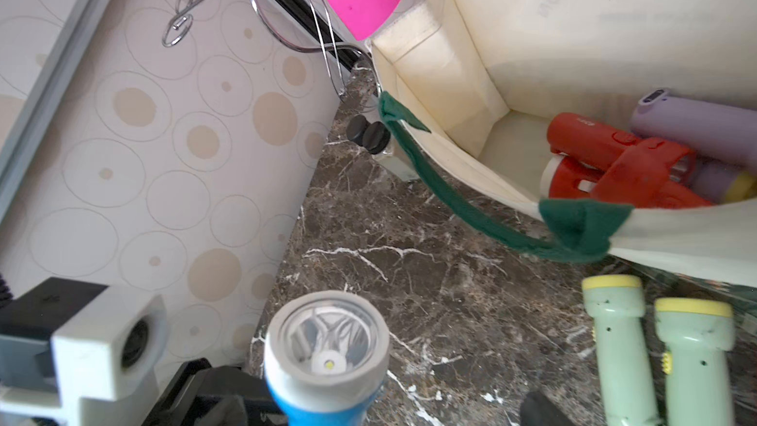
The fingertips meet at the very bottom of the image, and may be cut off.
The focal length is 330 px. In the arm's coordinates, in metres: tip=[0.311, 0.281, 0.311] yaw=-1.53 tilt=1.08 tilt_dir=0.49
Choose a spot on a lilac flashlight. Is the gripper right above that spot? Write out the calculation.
Lilac flashlight: at (725, 132)
Spot straight below the gripper: (590, 404)
Offset right in the image ≈ 0.145 m
Offset up in the image ≈ 0.172 m
Image right, in the arm's axes = (cos(yaw), sin(yaw)) = (cos(-1.53), sin(-1.53)) = (0.041, -0.999)
Image up, in the arm's axes = (-sin(yaw), cos(yaw)) = (0.999, 0.041)
Move = offset right * image right + offset up * image up = 0.145 * (0.041, -0.999) + 0.172 * (0.999, 0.041) = (0.178, -0.138) m
Goal = tip + move = (0.311, 0.281) + (0.178, -0.138) = (0.489, 0.143) m
Distance to move = sqrt(0.178^2 + (-0.138)^2) = 0.225 m
Lined up (within 0.02 m)? 0.225 >= 0.02, so no
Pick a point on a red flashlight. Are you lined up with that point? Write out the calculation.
Red flashlight: at (624, 164)
Spot straight below the gripper: (590, 404)
Offset right in the image ≈ 0.080 m
Offset up in the image ≈ 0.149 m
Image right, in the arm's axes = (cos(yaw), sin(yaw)) = (cos(-1.53), sin(-1.53)) = (0.041, -0.999)
Image up, in the arm's axes = (-sin(yaw), cos(yaw)) = (0.999, 0.041)
Move = offset right * image right + offset up * image up = 0.080 * (0.041, -0.999) + 0.149 * (0.999, 0.041) = (0.152, -0.074) m
Goal = tip + move = (0.311, 0.281) + (0.152, -0.074) = (0.463, 0.207) m
Distance to move = sqrt(0.152^2 + (-0.074)^2) = 0.169 m
Lined up (within 0.02 m)? 0.169 >= 0.02, so no
